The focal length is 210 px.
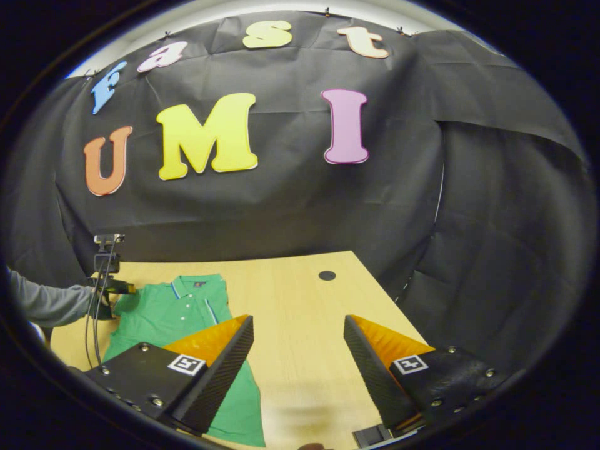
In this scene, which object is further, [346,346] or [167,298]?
[167,298]

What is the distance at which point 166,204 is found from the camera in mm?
604

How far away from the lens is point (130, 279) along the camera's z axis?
52.9 cm

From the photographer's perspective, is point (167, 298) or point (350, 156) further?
point (350, 156)

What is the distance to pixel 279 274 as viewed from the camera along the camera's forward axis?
65.0 cm

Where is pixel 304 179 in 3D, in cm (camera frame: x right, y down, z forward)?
(1.6, -17.4, 66.3)

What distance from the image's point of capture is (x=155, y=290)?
0.502 metres

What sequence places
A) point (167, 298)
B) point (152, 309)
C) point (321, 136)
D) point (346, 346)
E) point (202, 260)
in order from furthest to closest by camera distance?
1. point (202, 260)
2. point (321, 136)
3. point (167, 298)
4. point (152, 309)
5. point (346, 346)

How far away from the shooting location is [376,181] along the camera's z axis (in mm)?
703

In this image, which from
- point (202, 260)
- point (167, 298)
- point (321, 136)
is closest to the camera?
point (167, 298)

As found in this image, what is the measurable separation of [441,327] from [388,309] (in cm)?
58.9

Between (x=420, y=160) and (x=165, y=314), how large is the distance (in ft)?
3.601

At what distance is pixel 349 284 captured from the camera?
583 millimetres

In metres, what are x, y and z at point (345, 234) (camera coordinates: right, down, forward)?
(0.180, 0.043, 0.771)

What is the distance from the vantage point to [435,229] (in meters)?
0.788

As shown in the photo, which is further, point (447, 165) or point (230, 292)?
point (447, 165)

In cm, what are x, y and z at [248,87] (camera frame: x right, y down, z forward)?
(-17.9, -55.4, 53.1)

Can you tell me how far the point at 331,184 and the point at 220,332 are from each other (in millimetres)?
645

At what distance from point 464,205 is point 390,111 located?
1.744 feet

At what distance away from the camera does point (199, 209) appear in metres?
0.636

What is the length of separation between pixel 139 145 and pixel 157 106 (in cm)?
19.5

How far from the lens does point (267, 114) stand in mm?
573

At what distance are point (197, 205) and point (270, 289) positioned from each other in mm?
406
